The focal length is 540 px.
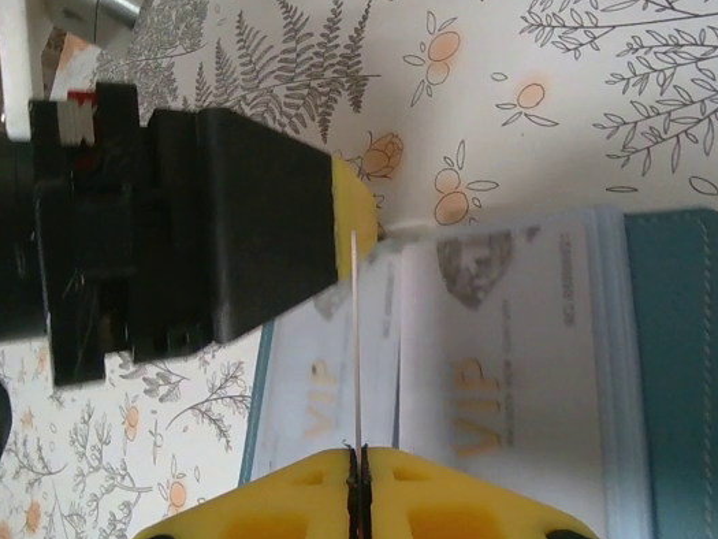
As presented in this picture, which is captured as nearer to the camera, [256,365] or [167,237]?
[167,237]

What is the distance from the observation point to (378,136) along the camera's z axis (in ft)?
0.671

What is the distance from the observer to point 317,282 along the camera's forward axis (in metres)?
0.147

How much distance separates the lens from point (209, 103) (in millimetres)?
287

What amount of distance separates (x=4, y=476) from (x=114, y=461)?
0.163 metres

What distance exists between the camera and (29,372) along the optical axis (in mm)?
385

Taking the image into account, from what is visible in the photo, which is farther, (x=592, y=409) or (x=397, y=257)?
(x=397, y=257)

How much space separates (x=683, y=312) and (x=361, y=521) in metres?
0.092

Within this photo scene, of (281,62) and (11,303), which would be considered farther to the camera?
(281,62)

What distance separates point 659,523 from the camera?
4.71 inches

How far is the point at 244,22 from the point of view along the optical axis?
0.279 m

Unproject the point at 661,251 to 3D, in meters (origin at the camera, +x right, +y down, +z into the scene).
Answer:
(0.074, -0.005, 0.131)

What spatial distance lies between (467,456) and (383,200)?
94 mm

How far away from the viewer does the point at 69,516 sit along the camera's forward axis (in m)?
0.310

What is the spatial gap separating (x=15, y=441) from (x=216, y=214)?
14.00 inches

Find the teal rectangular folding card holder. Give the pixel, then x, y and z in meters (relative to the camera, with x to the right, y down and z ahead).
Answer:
[677,393], at (0.073, 0.029, 0.123)

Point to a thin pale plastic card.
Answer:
(356,338)

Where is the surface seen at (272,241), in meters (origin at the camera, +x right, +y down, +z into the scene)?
(-0.022, -0.007, 0.139)

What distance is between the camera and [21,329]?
5.07 inches
